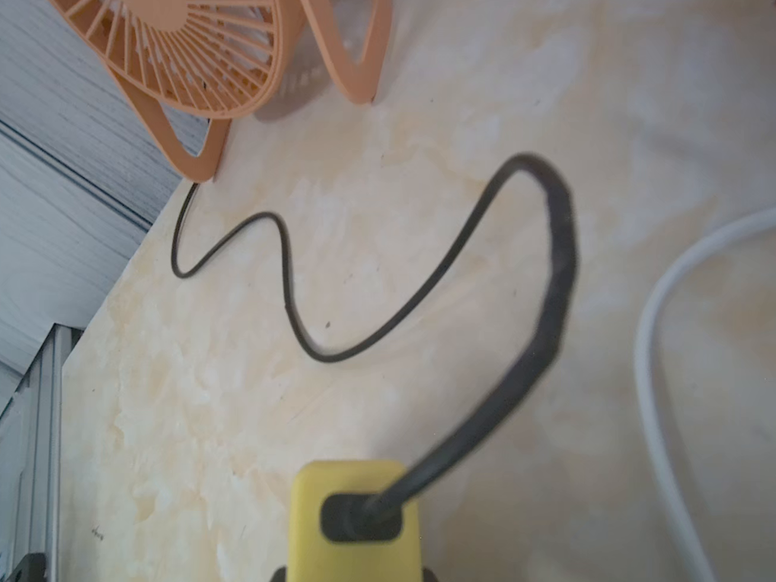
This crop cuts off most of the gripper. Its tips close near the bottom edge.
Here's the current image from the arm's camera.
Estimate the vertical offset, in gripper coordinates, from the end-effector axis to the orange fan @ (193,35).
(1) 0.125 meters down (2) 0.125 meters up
2
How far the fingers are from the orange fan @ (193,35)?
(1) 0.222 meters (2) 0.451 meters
1
